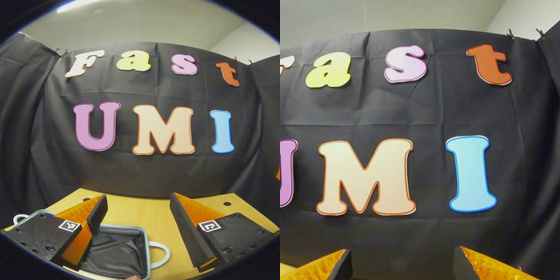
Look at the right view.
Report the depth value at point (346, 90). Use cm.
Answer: 86.2 cm or so.
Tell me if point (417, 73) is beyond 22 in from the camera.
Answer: Yes
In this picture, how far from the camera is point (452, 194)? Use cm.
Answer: Its depth is about 70.6 cm.
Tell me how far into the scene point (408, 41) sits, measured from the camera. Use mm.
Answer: I'd estimate 978 mm.
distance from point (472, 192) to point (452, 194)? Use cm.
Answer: roughly 7.4 cm
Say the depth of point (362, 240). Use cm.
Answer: Its depth is about 63.5 cm.
